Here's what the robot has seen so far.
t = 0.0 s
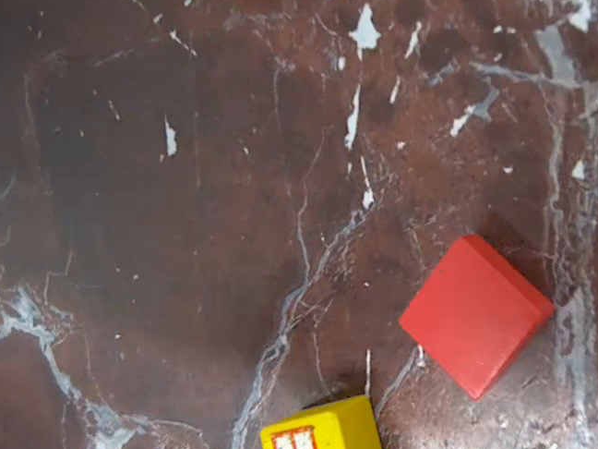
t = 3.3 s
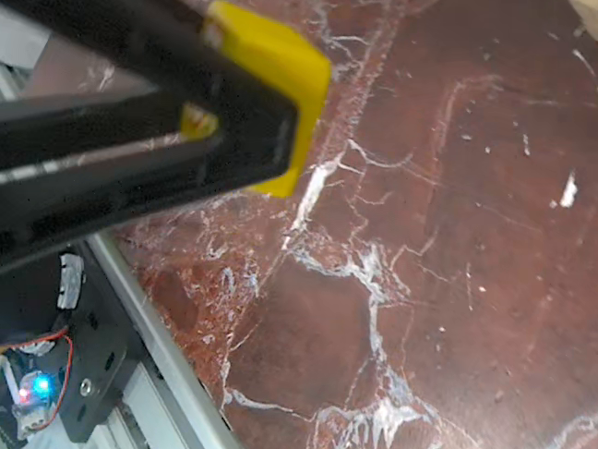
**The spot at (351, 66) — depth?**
33 cm

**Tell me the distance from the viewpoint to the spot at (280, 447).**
30 cm

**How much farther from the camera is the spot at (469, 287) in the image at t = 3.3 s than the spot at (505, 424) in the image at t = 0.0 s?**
8 cm

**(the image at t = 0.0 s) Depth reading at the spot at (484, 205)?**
17 cm

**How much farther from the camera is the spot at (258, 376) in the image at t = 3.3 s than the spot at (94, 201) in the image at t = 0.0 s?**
6 cm

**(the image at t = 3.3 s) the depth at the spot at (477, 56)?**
27 cm

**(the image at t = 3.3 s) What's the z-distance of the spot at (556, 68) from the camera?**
24 cm

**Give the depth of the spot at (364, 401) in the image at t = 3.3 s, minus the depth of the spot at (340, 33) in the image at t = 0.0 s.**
7 cm

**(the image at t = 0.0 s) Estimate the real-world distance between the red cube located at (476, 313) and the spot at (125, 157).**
15 cm

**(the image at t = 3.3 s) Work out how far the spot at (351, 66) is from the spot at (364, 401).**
16 cm

